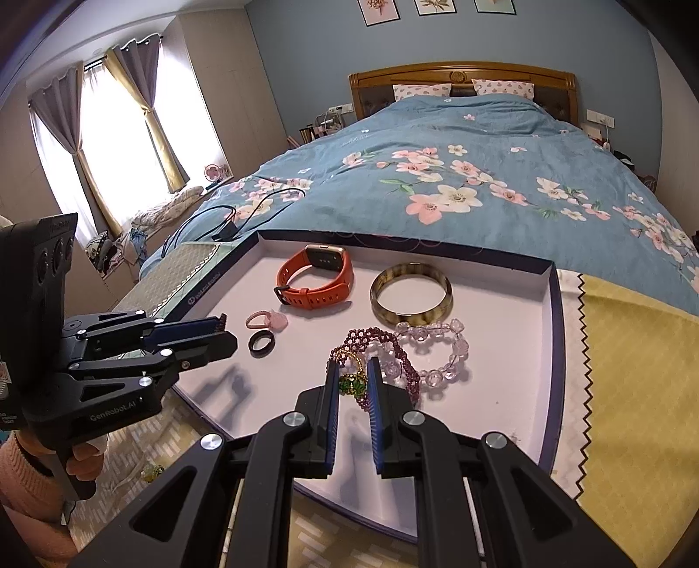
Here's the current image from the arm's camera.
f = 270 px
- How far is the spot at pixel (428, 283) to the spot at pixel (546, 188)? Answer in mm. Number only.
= 578
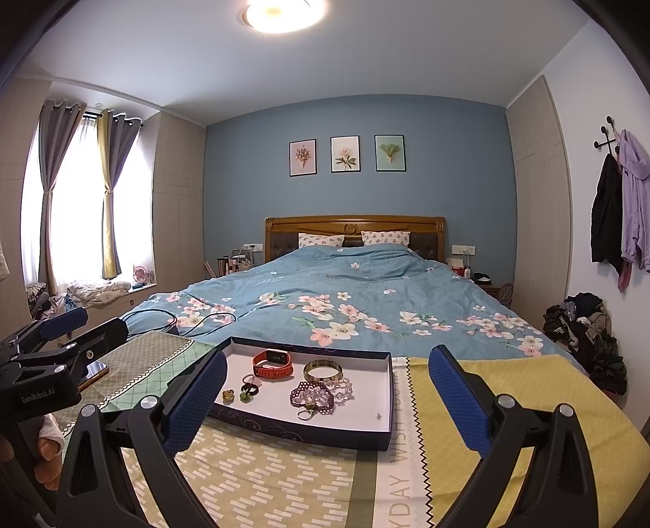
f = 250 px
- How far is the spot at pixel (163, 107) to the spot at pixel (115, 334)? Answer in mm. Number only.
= 3004
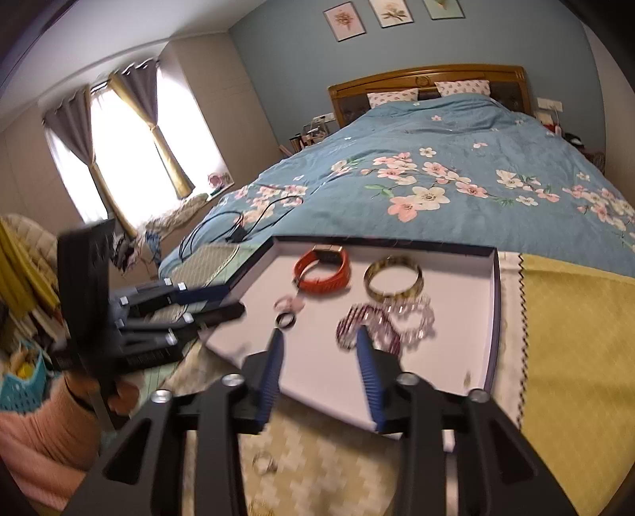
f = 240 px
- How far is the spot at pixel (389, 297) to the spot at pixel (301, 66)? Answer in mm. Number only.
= 2683
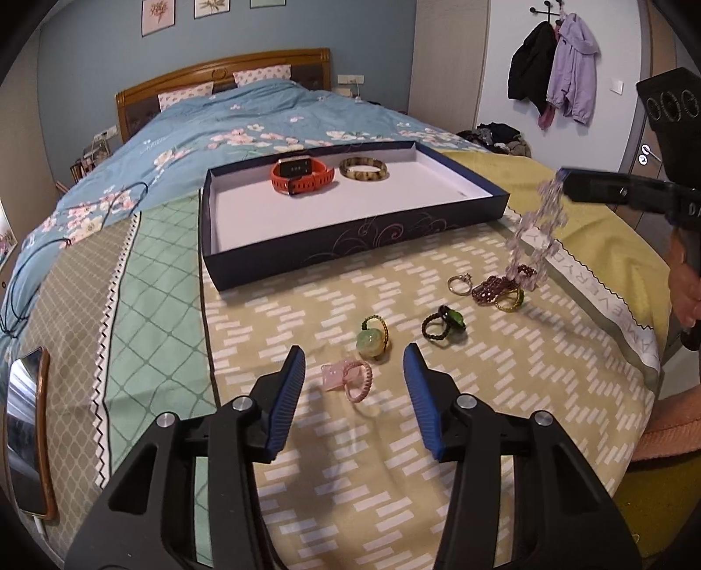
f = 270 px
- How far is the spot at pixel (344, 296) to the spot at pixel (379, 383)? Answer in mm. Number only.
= 66
